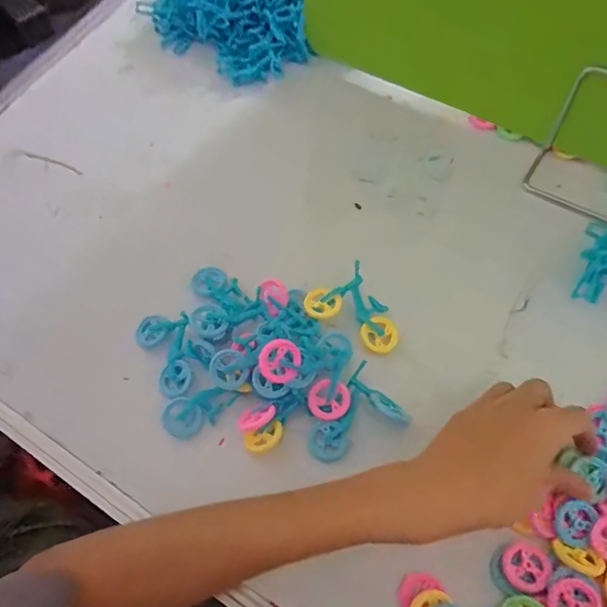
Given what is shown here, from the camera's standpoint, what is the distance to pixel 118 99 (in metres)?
0.572

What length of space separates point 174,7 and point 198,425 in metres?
0.472

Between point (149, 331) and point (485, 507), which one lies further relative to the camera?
point (149, 331)

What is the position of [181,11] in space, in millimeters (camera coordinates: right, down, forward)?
(-134, -312, 574)

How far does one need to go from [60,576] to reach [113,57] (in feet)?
1.873

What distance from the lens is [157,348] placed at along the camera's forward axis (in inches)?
15.32

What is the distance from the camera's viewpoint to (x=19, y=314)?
0.434 metres

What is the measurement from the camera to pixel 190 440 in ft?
1.173

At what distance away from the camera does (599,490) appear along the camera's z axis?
321 mm

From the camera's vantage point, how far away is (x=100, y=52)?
60.8cm

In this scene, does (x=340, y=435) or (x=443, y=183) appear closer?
(x=340, y=435)

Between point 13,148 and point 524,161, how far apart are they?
49.7cm

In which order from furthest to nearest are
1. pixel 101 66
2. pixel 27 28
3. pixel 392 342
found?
pixel 27 28 → pixel 101 66 → pixel 392 342

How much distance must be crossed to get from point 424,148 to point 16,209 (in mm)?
398

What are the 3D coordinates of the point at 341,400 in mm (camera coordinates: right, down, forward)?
(27, 73, 353)

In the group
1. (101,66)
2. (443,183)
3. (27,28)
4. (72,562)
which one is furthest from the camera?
(27,28)

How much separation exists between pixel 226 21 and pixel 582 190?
388mm

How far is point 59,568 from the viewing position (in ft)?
0.831

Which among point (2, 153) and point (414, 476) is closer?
point (414, 476)

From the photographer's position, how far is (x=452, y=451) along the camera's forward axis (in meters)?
0.290

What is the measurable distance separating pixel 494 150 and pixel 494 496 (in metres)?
0.335

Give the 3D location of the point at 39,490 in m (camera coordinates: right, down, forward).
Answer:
(-0.436, 0.311, 0.762)

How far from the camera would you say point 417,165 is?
0.489m
